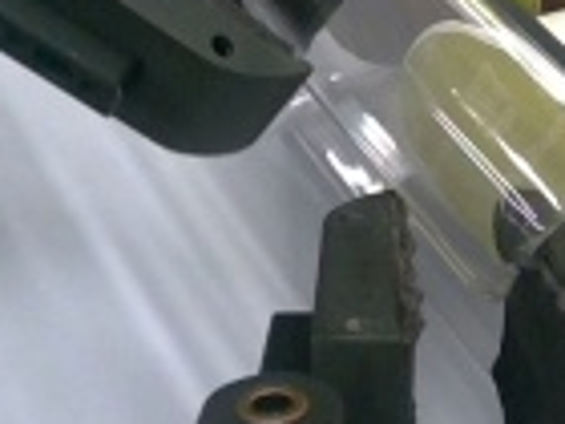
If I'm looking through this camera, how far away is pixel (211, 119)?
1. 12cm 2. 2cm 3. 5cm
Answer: 1
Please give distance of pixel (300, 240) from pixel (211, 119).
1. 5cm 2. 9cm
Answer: 2
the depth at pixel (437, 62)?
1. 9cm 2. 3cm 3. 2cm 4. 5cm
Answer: 1
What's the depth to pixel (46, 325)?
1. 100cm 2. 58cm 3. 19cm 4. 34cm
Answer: 3
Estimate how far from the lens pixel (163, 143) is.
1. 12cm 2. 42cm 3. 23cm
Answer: 1
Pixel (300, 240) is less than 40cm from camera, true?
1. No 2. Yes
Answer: 2
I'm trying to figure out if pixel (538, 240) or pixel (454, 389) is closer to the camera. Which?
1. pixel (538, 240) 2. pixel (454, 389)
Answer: 1
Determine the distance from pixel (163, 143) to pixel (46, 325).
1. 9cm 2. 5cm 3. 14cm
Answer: 1
